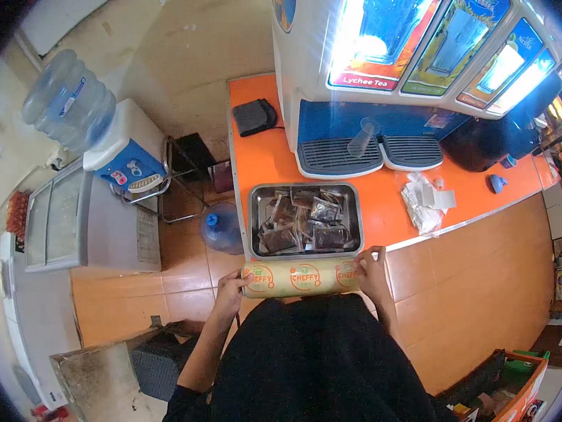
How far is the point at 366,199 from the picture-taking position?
0.63m

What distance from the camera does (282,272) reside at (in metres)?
0.49

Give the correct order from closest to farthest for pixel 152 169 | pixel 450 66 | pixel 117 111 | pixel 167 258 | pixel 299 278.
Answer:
pixel 450 66, pixel 299 278, pixel 117 111, pixel 152 169, pixel 167 258

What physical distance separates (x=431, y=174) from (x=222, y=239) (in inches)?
39.42

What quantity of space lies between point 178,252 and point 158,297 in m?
0.39

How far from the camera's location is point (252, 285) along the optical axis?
1.589 feet

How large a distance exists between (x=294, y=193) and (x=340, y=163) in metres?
0.16

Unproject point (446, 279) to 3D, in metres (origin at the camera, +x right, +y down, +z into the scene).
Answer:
(1.270, 0.522, 1.241)

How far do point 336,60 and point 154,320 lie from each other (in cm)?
171.4

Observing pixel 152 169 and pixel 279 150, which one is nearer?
pixel 279 150

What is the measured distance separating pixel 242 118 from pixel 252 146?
12.8 centimetres

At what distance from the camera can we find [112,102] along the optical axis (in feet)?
1.74

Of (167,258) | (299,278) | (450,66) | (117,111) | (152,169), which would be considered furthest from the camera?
(167,258)

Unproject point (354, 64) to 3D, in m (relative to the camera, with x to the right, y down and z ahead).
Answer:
(0.094, -0.195, 0.225)

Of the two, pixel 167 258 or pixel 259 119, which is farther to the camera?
pixel 167 258

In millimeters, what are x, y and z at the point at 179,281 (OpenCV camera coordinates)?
(-725, 489, 1354)

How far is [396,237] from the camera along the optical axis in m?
0.58

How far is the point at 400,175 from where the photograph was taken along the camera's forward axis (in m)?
0.65

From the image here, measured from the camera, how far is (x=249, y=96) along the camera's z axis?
2.427ft

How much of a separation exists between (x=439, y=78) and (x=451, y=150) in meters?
0.56

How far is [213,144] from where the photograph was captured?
1.22m

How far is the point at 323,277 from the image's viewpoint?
0.49 meters

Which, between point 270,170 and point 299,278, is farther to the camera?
point 270,170
